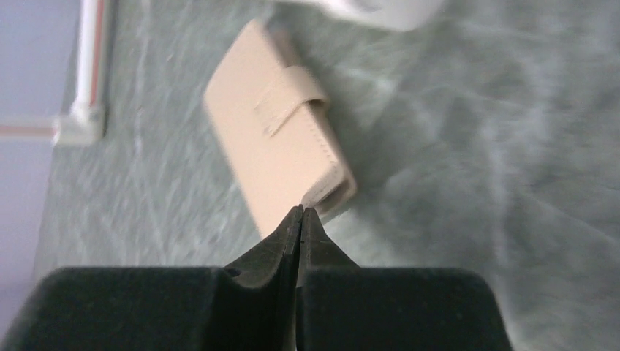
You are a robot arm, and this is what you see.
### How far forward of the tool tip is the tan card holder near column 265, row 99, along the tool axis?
54 mm

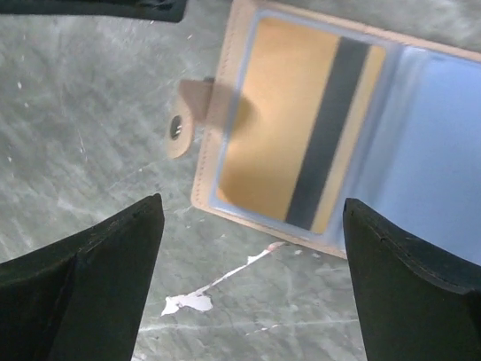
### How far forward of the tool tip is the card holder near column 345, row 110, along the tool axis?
46 mm

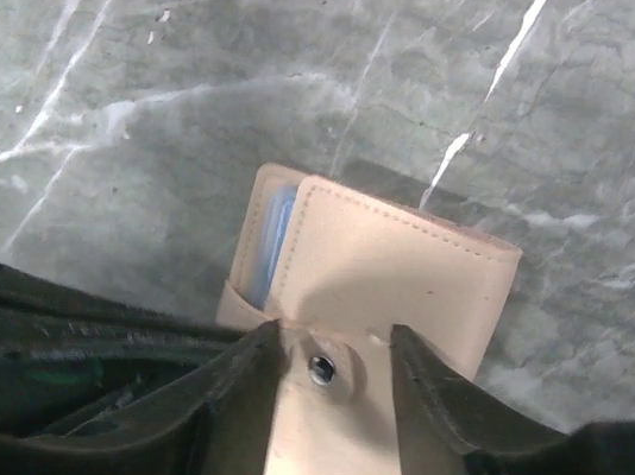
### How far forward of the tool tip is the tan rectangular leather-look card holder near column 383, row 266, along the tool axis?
12 mm

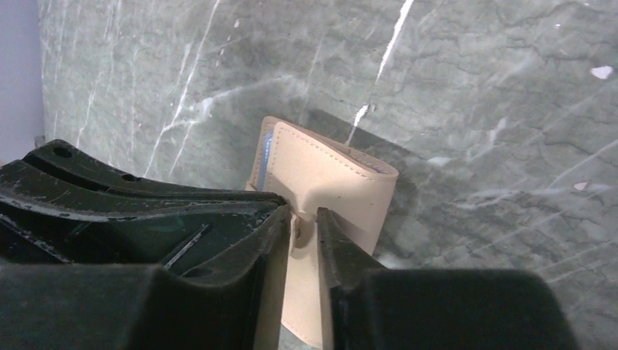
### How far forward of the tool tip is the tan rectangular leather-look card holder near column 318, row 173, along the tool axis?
14 mm

